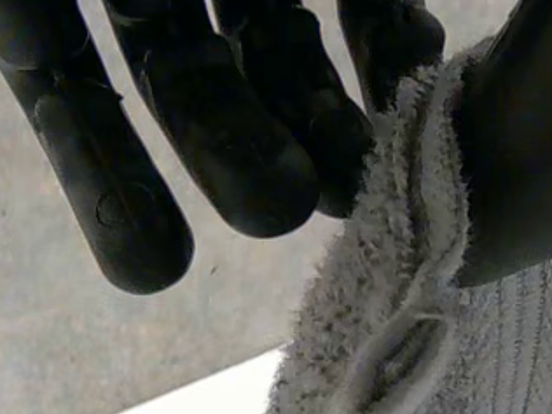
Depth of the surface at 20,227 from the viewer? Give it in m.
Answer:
0.655 m
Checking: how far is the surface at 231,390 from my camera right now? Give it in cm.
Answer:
64.1 cm
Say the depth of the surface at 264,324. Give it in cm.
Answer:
71.4 cm
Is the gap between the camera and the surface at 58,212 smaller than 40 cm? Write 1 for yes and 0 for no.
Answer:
0
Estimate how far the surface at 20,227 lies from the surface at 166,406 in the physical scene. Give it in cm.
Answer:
21.4 cm
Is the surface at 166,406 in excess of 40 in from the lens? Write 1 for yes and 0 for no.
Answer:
0
